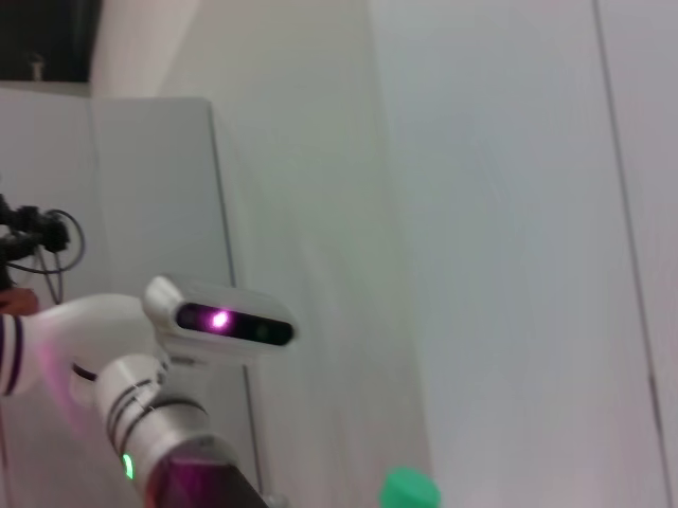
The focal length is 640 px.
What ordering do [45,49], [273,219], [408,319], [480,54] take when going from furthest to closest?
[45,49] > [273,219] > [408,319] > [480,54]

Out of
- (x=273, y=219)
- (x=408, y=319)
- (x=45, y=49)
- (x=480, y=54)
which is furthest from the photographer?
(x=45, y=49)

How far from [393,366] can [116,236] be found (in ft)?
3.04

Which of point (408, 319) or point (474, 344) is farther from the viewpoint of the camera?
point (408, 319)

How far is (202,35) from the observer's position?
1.86 meters

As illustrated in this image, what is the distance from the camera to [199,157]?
185.3cm

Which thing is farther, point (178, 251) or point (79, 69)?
point (79, 69)

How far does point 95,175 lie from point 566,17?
4.691 feet

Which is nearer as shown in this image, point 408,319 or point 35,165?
point 408,319

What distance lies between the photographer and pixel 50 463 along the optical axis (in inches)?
68.91

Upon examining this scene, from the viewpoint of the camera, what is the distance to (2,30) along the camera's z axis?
126.22 inches

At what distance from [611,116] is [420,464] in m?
0.78

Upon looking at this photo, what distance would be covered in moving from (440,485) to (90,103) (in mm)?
1393

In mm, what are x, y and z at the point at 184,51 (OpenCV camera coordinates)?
(-501, -637, 2010)

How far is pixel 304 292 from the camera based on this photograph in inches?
58.71

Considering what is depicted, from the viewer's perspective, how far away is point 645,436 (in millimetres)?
567

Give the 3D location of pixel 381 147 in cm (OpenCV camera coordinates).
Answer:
(6.4, -19.4, 114.9)

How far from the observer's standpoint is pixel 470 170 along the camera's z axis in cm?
73.5

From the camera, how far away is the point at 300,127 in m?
1.41

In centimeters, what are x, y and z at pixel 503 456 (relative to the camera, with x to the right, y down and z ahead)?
(18.1, 23.1, 73.9)

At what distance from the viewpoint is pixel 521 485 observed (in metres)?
0.72

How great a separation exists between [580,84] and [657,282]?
191 mm

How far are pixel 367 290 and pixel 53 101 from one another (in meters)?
1.03
